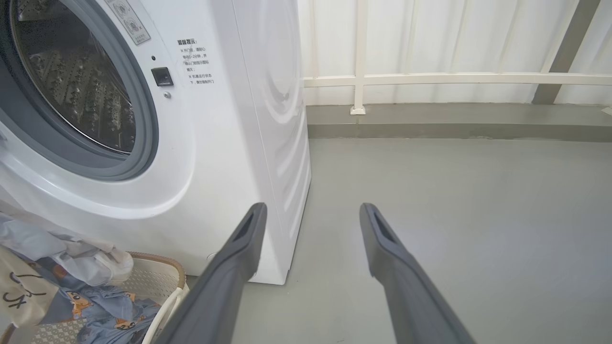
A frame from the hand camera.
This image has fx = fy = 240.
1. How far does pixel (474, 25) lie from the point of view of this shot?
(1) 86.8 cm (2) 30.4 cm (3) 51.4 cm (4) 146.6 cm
1
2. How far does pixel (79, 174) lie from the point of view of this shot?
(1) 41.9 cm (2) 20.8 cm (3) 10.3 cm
1
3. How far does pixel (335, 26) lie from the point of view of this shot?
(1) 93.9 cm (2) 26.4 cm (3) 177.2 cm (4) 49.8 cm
1
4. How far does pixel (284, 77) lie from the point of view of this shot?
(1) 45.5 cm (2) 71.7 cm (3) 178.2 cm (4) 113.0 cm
1
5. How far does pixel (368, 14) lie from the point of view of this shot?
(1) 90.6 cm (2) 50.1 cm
1
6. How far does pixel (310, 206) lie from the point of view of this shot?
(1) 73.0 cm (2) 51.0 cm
1
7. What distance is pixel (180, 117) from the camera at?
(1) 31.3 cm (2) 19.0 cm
1
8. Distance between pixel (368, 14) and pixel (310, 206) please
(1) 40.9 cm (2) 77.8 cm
2
